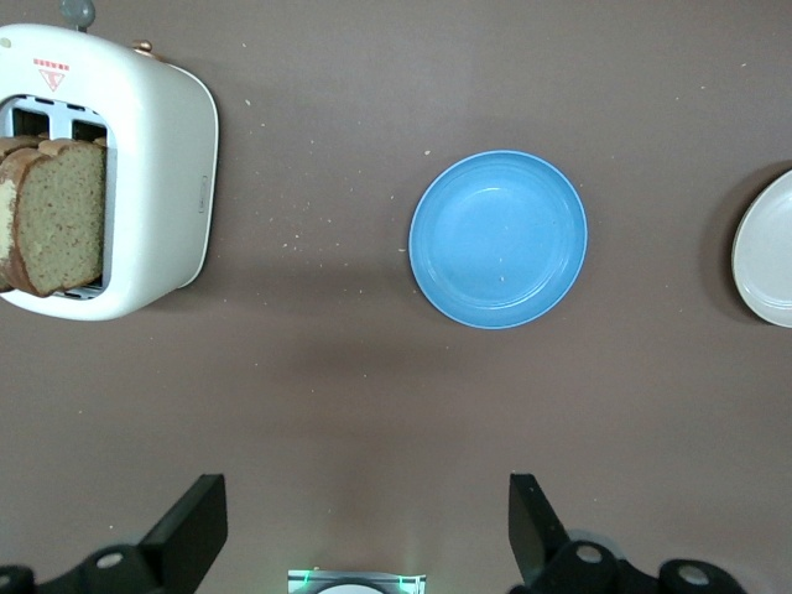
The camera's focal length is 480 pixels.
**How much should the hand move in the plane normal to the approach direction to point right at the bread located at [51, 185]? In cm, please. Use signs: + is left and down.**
[22.8, -12.8]

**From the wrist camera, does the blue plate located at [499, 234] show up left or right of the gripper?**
right

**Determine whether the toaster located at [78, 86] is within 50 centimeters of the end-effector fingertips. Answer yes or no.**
Yes.

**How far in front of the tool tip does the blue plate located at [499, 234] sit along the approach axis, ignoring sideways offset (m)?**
0.389

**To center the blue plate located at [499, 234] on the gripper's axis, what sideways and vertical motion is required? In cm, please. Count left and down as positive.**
[-12.2, -10.5]

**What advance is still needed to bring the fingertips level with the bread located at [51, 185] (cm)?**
17.1

